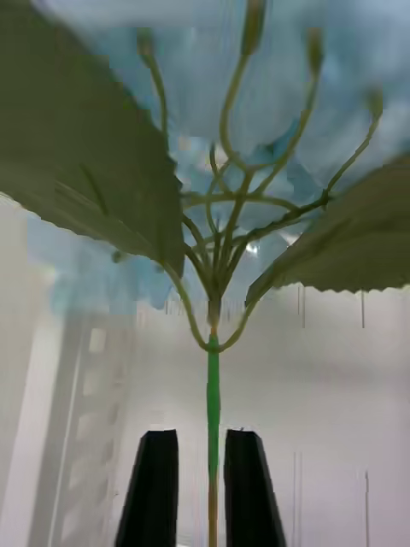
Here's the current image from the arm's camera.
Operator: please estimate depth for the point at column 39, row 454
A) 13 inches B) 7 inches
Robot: B) 7 inches
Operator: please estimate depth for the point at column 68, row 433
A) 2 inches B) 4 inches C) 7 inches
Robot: C) 7 inches
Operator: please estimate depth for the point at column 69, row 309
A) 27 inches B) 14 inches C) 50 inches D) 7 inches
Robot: D) 7 inches
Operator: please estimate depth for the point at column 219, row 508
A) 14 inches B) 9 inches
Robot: B) 9 inches
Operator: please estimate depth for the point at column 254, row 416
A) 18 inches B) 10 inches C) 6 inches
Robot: B) 10 inches
